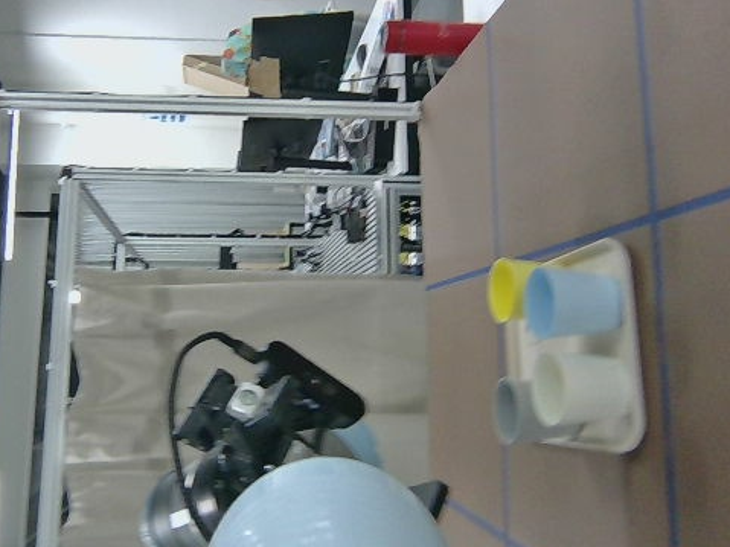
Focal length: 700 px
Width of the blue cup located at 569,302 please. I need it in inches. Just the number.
3
